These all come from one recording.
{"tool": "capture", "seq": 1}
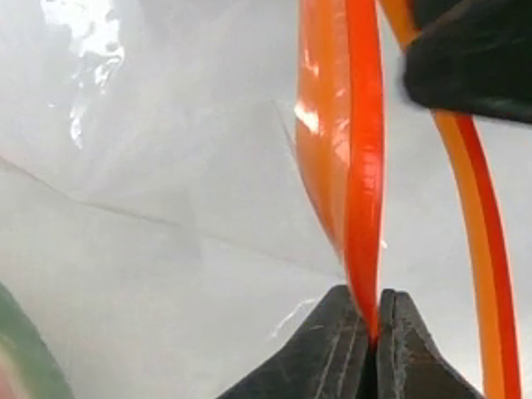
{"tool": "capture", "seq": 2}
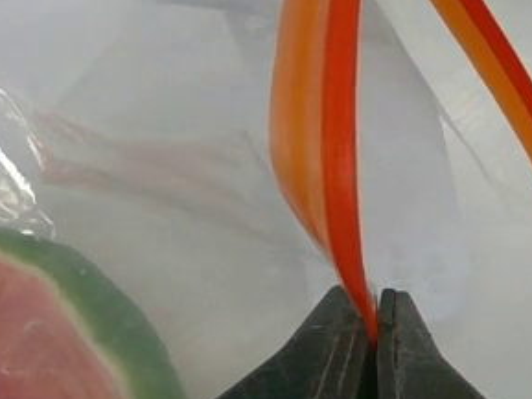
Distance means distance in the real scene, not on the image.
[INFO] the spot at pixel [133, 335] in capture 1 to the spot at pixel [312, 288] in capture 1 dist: 2.9 inches.
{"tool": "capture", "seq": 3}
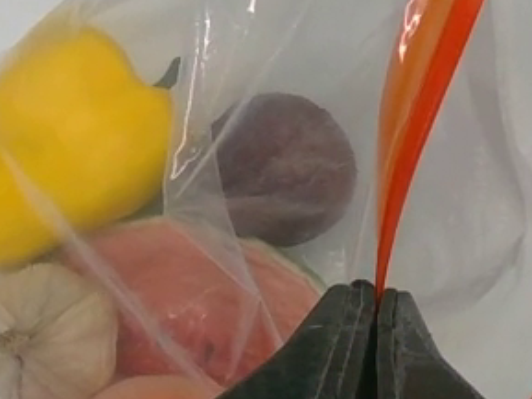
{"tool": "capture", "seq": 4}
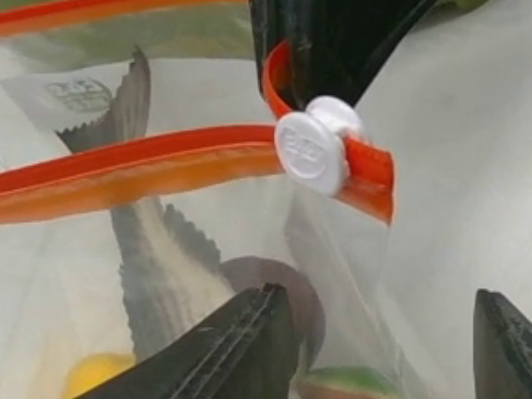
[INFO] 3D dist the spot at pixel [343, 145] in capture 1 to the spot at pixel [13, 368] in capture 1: 7.9 inches.
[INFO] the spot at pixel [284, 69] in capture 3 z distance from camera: 13.1 inches.
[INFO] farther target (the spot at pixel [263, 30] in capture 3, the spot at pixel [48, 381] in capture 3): The spot at pixel [263, 30] in capture 3.
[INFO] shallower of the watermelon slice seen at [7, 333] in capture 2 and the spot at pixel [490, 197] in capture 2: The watermelon slice seen at [7, 333] in capture 2.
